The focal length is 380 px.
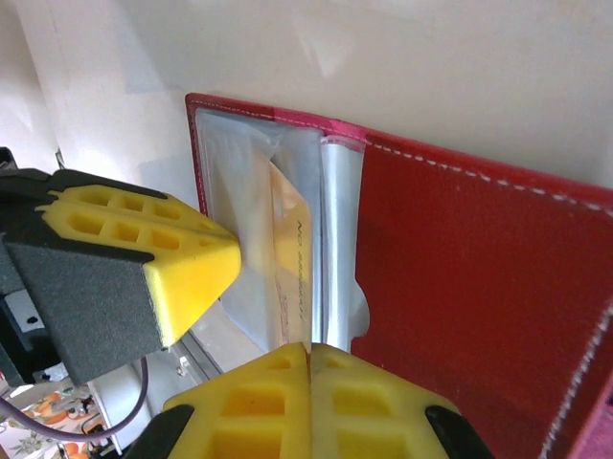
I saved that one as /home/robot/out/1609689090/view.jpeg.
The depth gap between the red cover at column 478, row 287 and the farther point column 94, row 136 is 26.8cm.
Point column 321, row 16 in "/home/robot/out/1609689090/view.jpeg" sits 9.5cm from the camera.
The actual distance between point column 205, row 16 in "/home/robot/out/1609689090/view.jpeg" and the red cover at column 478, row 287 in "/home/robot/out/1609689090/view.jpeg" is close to 13.1cm.
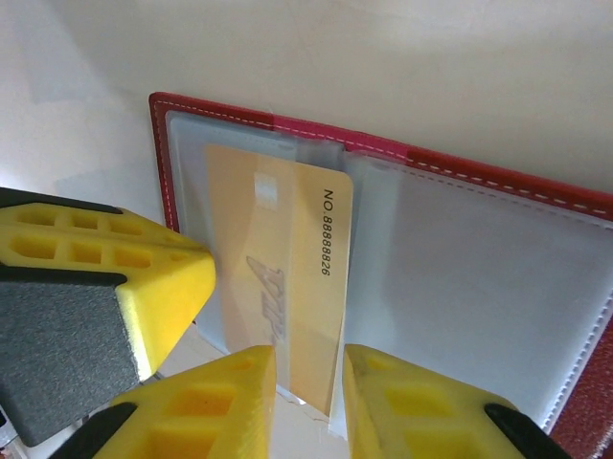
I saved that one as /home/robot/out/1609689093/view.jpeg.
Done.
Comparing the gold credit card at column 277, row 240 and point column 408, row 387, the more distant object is the gold credit card at column 277, row 240.
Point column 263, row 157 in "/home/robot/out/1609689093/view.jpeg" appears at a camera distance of 10.3cm.
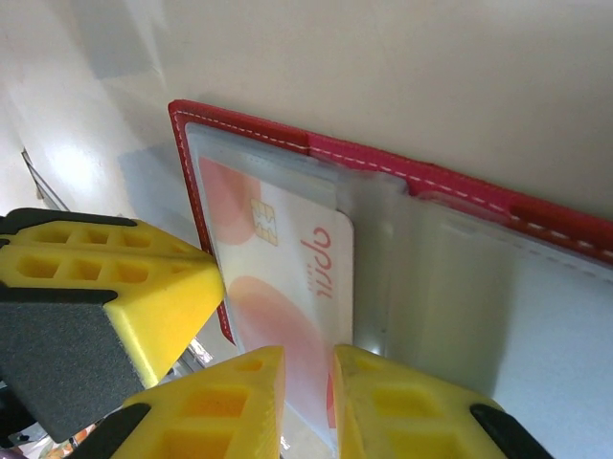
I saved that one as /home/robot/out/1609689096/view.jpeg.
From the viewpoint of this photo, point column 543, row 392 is 6.0cm away.
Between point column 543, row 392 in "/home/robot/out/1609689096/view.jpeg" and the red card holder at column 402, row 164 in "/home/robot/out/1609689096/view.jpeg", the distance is 4.4cm.
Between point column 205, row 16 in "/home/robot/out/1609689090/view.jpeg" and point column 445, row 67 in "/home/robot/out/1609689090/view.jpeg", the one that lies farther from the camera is point column 205, row 16 in "/home/robot/out/1609689090/view.jpeg".
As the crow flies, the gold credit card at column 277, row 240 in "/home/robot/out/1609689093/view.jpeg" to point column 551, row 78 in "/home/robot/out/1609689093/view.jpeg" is 7.5cm.
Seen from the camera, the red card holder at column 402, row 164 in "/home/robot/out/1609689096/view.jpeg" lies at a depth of 6.6cm.
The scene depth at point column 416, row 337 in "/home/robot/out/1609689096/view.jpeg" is 7.6cm.
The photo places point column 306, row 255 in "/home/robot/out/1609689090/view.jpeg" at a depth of 11.2cm.
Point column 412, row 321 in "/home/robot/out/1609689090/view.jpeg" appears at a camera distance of 9.4cm.
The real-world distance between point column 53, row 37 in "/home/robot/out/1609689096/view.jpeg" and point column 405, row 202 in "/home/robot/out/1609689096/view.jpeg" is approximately 22.2cm.
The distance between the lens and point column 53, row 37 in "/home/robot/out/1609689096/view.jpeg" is 19.6cm.
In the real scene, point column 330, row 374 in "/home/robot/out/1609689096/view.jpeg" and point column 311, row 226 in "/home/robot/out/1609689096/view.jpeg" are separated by 4.3cm, point to point.
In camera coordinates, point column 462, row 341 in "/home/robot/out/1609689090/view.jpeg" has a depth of 8.4cm.
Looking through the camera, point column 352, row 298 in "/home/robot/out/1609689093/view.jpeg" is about 10.8cm away.
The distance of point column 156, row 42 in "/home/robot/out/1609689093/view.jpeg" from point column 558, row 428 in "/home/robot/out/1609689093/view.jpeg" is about 16.3cm.
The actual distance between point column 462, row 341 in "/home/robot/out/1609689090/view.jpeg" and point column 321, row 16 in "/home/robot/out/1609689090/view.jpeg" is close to 8.6cm.
